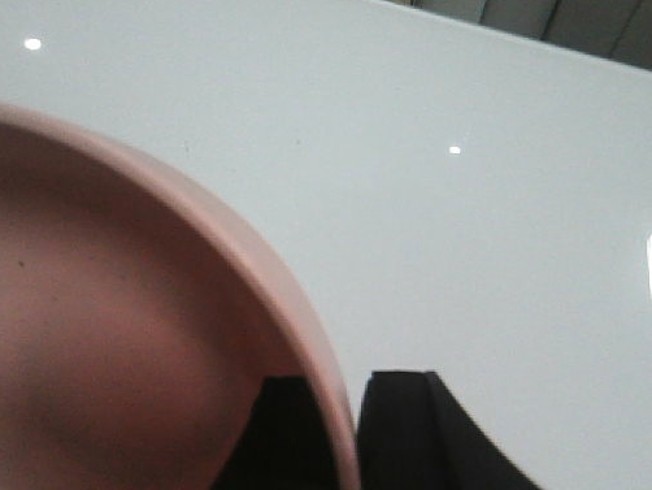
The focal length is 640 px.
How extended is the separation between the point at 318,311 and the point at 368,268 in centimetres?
5.3

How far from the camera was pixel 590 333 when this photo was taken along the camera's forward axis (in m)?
0.43

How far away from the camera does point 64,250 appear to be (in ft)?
0.46

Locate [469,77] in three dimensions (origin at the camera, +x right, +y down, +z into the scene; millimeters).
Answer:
(141, -164, 627)

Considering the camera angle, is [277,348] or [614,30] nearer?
[277,348]

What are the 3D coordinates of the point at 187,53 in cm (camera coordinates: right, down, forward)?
(-12.5, -17.3, 58.4)

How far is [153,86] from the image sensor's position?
1.792ft

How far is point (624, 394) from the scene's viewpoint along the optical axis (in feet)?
1.33

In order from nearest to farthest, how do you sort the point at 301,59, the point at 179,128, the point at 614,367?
the point at 614,367
the point at 179,128
the point at 301,59

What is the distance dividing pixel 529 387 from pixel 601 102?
35.7 cm

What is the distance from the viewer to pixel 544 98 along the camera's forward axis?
62.1cm

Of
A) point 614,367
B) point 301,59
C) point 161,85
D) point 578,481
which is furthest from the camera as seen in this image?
point 301,59

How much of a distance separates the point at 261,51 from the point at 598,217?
334mm

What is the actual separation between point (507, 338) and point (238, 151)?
247 mm

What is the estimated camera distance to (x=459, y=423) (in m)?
0.09

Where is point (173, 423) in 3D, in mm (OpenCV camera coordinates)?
(-34, 40, 144)

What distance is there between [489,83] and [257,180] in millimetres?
274

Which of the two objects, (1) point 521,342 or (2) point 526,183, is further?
(2) point 526,183

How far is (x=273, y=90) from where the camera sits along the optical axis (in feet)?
1.86

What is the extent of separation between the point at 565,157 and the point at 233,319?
0.49 meters

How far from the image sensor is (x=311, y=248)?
0.45 meters

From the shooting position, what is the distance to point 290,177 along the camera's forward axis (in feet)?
1.62

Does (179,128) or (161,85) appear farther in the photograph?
(161,85)
